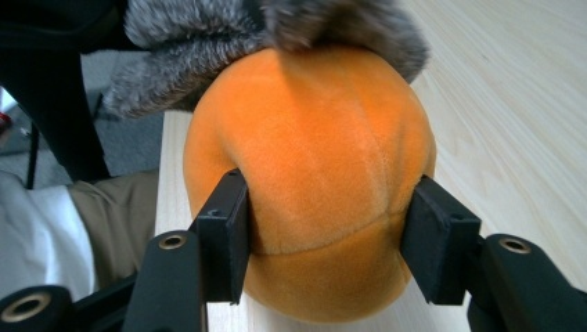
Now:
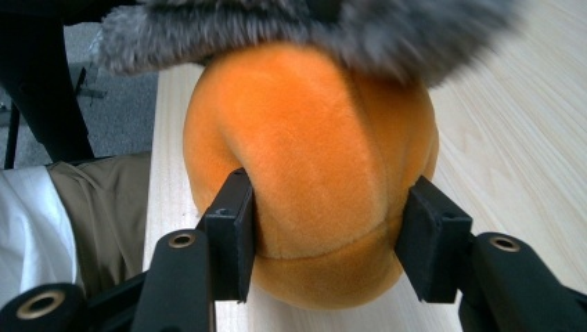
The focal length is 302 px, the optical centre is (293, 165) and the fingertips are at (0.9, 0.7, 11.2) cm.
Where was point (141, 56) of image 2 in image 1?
[144, 94]
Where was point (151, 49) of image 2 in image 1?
[151, 86]
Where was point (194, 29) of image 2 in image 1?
[181, 63]
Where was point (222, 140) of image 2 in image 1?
[218, 144]
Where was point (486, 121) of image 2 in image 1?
[477, 124]
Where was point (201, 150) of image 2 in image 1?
[199, 159]
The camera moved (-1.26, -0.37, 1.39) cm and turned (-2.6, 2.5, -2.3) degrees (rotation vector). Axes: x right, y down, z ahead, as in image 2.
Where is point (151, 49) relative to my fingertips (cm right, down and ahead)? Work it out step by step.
Match in image 1: (151, 86)
Lens distortion: small
Without the rotation = (151, 86) rotated by (2.6, -2.5, 2.3) degrees = (136, 63)
Shift in x = 136 - 151 = -15 px
Pixels from centre = 136 - 293 = -157 px
Depth = (focal length * move right - pixels from centre * move ahead) / shift = (302 * (-1.26) - (-157) * 1.39) / (-15) = (-380.52 - (-218.23)) / (-15) = -162.29 / (-15) = 10.8 cm
Right of the camera = (x - centre x) * depth / focal length = (151 - 293) * 10.8 / 302 = -5.1 cm
Down from the camera = (y - centre y) * depth / focal length = (49 - 165) * 10.8 / 302 = -4.1 cm
Offset = (right, down, depth) - fingertips = (-5.1, -4.1, 10.8) - (0.9, 0.7, 11.2) = (-6.0, -4.8, -0.4) cm
If I closed now, would that point be between the fingertips? no
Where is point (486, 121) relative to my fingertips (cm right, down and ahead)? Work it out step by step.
Match in image 1: (477, 124)
Lens distortion: small
Without the rotation = (477, 124) rotated by (2.6, -2.5, 2.3) degrees = (462, 118)
Shift in x = 462 - 486 = -24 px
Pixels from centre = 462 - 293 = 169 px
Depth = (focal length * move right - pixels from centre * move ahead) / shift = (302 * (-1.26) - 169 * 1.39) / (-24) = (-380.52 - 234.91) / (-24) = -615.43 / (-24) = 25.6 cm
Right of the camera: about 16.5 cm
Down from the camera: about -3.9 cm
Offset = (right, down, depth) - fingertips = (16.5, -3.9, 25.6) - (0.9, 0.7, 11.2) = (15.6, -4.6, 14.4) cm
If I closed now, would that point be between the fingertips? no
